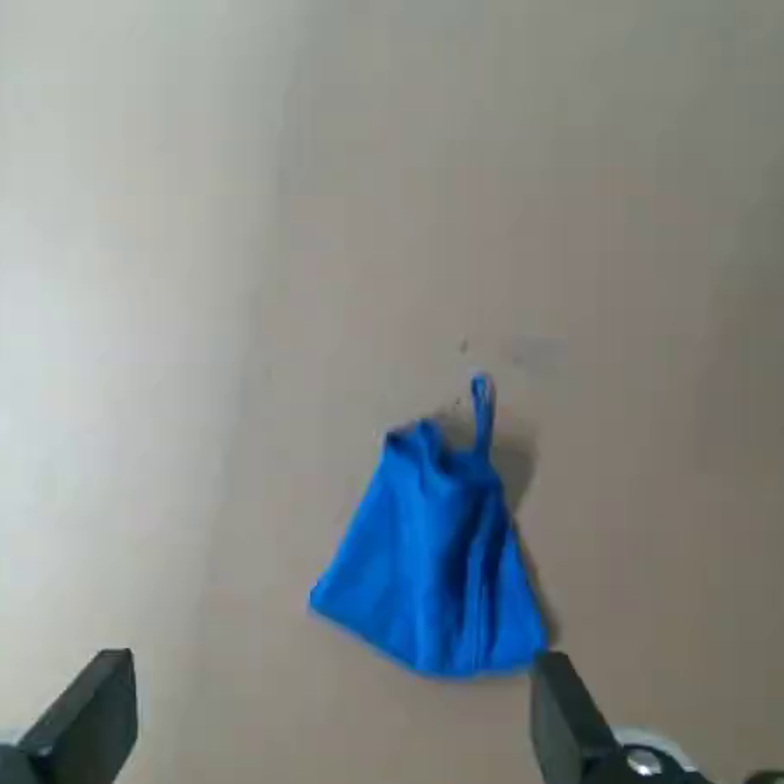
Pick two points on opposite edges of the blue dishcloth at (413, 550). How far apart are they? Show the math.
Physical size ≈ 16.0 cm
Endpoints: (387, 434), (441, 674)
Size in pixels = √((441 - 387)² + (674 - 434)²) = 246 px
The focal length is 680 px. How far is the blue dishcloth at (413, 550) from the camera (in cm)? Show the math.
Depth = focal length · physical size / size in pixels = 680 · 16.0 / 246 = 44.2 cm
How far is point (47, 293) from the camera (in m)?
0.41
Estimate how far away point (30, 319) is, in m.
0.41
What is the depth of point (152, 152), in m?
0.40
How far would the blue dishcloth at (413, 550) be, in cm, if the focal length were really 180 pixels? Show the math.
Depth = focal length · physical size / size in pixels = 180 · 16.0 / 246 = 11.7 cm
